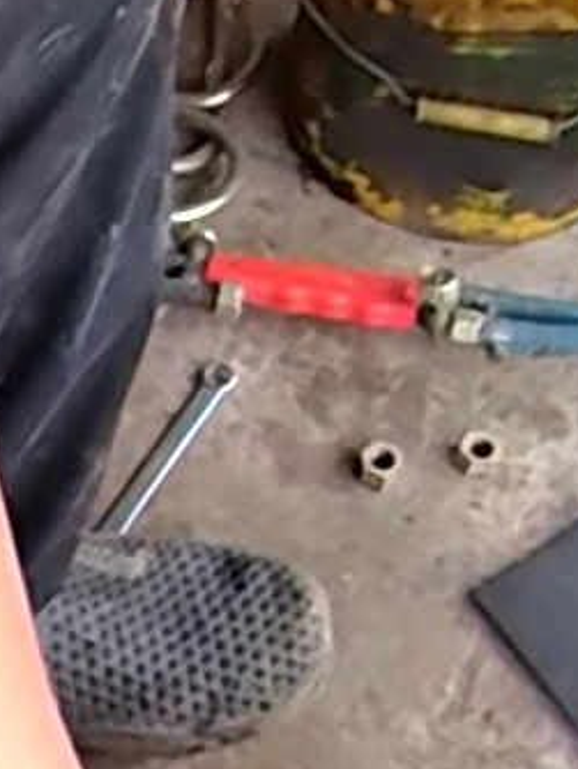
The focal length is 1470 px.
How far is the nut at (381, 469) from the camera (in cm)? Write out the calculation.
Opposite edges: (352, 466), (402, 466)
Real span ≈ 2.7 cm
Span in the image = 402 - 352 = 50 px
Depth = focal length × real span / span in the image = 1470 × 2.7 / 50 = 79.4 cm
